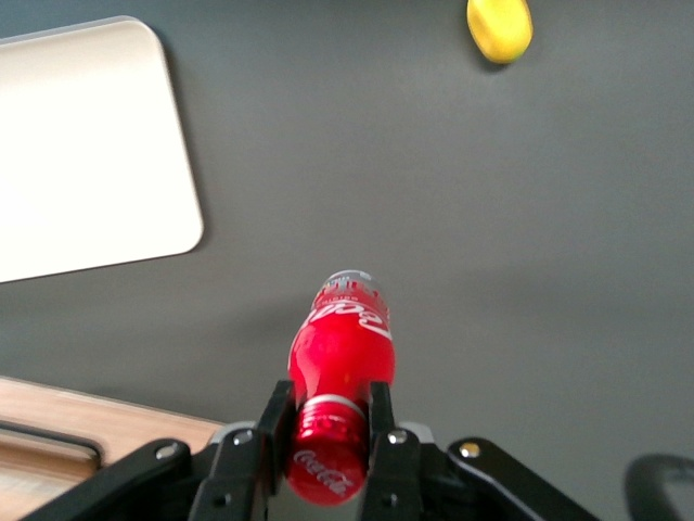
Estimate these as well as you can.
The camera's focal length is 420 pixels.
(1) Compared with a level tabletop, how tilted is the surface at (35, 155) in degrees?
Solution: 2
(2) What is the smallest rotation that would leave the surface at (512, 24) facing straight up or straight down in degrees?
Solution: 8
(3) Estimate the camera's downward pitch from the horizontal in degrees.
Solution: 79
